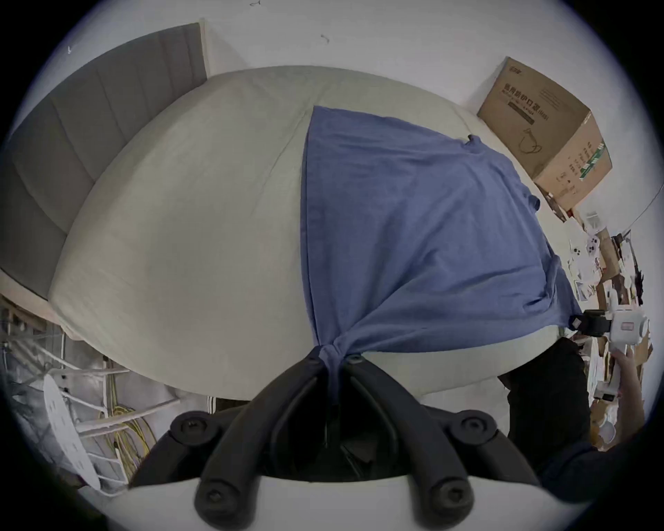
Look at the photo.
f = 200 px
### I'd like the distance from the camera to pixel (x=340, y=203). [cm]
Roughly 23.5 cm

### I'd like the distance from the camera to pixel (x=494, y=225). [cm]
Roughly 27.2 cm

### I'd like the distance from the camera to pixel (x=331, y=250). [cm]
Roughly 21.7 cm

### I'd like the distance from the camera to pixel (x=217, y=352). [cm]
Roughly 15.6 cm

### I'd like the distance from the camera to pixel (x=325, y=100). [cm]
Roughly 37.8 cm

